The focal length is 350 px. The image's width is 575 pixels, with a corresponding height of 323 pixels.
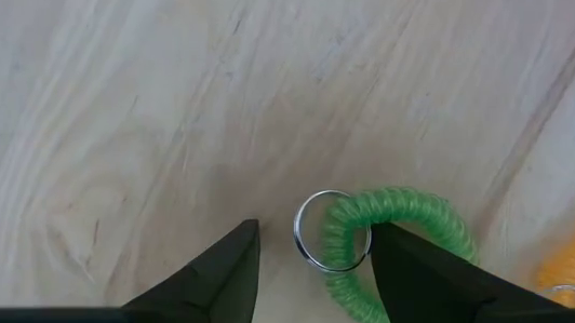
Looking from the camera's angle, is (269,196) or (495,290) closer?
(495,290)

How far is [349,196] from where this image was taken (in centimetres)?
11.2

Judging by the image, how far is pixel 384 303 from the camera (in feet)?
0.309

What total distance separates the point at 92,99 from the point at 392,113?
0.308 ft

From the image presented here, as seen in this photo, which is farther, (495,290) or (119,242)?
(119,242)

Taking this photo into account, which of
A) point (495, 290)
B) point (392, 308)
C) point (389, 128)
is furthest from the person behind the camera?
point (389, 128)

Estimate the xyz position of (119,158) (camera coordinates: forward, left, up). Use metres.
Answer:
(0.110, 0.054, 0.001)

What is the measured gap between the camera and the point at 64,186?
0.111 metres

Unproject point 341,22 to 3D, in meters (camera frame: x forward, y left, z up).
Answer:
(0.107, -0.016, 0.042)

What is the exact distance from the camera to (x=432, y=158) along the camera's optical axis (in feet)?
0.363

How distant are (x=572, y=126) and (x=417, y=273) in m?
0.078

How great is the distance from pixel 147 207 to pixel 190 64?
48 millimetres

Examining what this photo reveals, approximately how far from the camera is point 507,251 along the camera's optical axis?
0.374 feet

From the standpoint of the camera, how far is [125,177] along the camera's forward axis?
110 mm

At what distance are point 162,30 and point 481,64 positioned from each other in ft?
0.321

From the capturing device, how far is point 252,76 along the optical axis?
0.108 meters

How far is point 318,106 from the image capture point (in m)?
0.109

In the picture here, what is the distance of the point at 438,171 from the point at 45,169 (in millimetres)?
125

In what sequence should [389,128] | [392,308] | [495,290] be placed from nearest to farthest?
[495,290], [392,308], [389,128]

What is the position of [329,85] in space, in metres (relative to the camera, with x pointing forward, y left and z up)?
(0.108, -0.013, 0.023)

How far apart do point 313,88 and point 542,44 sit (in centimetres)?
7.0

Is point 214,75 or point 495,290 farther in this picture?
point 214,75

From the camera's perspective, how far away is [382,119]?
0.359 feet
